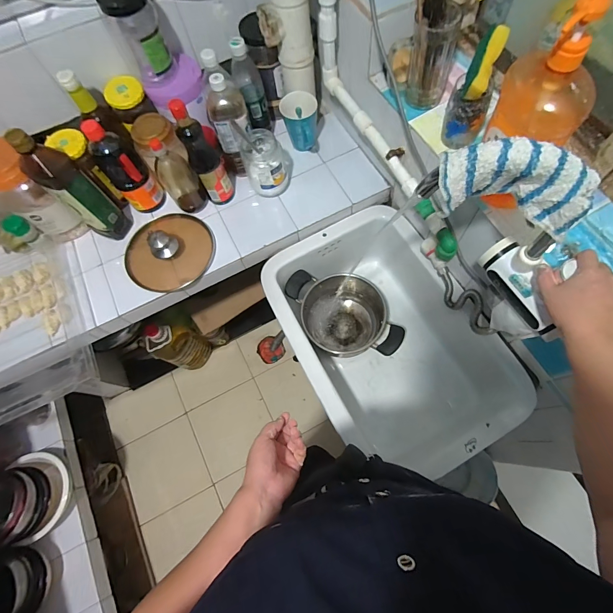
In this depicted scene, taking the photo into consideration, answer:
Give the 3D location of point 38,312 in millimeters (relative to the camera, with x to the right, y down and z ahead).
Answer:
(-588, 18, 772)

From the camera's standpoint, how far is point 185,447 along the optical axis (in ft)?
4.32

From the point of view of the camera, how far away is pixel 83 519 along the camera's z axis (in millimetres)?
942

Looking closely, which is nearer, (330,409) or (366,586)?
(366,586)

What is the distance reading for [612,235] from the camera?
48.4cm

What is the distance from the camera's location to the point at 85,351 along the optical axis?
0.71 m

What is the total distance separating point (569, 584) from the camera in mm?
179

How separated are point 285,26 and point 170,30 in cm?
25.7

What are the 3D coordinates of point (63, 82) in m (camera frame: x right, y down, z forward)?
(-0.466, -0.429, 0.696)

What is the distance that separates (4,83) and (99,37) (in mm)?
204

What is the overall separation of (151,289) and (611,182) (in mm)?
899

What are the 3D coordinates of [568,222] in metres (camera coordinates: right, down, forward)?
(0.287, -0.090, 0.345)

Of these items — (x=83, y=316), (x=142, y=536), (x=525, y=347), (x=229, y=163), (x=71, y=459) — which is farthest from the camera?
(x=142, y=536)

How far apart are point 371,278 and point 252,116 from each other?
523mm

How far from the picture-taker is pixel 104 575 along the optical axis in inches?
35.67

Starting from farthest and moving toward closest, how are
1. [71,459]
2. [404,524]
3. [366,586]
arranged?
1. [71,459]
2. [404,524]
3. [366,586]

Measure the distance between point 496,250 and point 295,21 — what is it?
62.3 cm

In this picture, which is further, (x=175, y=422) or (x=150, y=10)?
(x=175, y=422)

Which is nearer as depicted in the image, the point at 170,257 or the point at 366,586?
the point at 366,586

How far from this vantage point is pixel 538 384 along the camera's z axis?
2.074 ft

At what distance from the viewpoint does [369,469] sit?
15.59 inches

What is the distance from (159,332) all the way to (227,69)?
0.79 metres

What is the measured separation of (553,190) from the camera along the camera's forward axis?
0.33 metres
